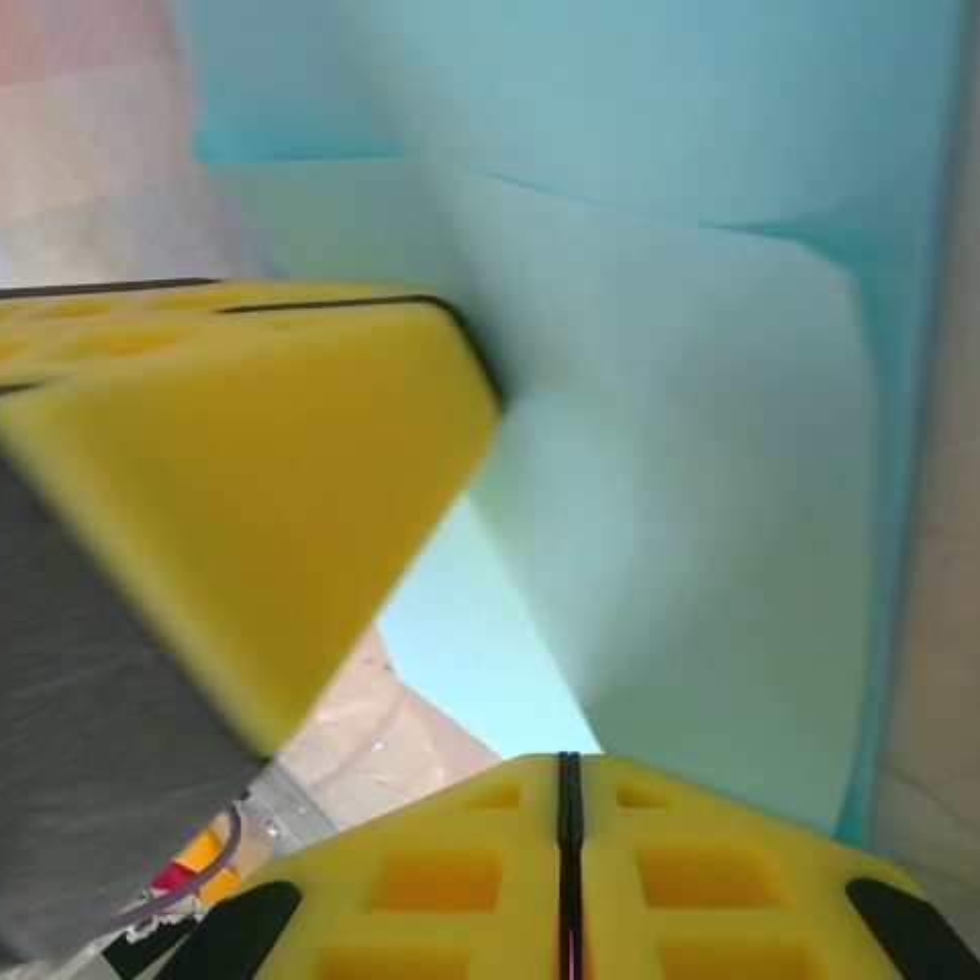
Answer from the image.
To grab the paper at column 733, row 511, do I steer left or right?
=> right
